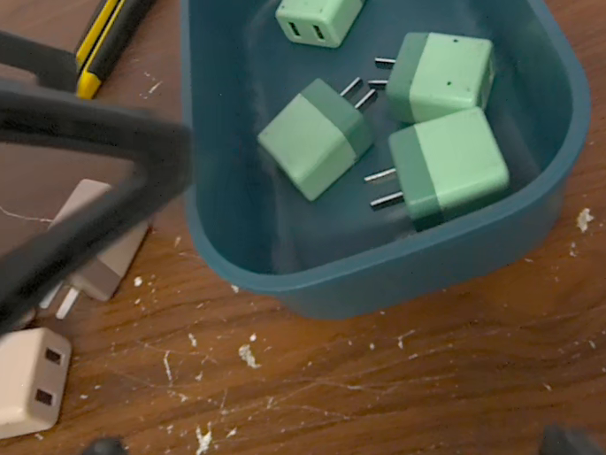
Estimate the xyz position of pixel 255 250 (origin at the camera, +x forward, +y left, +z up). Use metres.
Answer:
(0.293, 0.022, -0.009)

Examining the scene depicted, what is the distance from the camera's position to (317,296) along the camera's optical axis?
0.231m

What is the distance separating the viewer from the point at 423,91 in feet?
0.953

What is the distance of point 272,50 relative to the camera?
38.0cm

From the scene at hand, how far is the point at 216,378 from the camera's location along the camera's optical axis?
29.5 cm

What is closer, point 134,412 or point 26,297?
point 26,297

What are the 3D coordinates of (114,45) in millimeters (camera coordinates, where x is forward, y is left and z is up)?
(444, 143, 131)

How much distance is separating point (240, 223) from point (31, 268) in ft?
0.511

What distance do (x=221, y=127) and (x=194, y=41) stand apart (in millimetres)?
49

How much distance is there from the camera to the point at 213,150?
0.288 m

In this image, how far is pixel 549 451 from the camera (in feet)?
0.319

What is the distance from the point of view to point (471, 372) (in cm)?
25.5

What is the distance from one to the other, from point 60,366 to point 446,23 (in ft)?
0.898

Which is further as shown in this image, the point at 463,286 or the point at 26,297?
the point at 463,286

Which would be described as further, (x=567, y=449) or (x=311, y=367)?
(x=311, y=367)

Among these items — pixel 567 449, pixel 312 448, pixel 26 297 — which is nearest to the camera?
pixel 567 449

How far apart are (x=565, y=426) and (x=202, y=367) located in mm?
161

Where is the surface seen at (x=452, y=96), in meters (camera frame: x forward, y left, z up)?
(0.284, -0.074, 0.061)

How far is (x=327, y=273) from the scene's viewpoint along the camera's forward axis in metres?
0.217

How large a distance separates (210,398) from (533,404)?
0.465ft

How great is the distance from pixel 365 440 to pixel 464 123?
137 mm

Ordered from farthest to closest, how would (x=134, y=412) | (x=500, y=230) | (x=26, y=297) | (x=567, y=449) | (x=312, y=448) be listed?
(x=134, y=412) > (x=312, y=448) > (x=500, y=230) > (x=26, y=297) > (x=567, y=449)

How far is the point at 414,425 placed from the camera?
0.834 ft
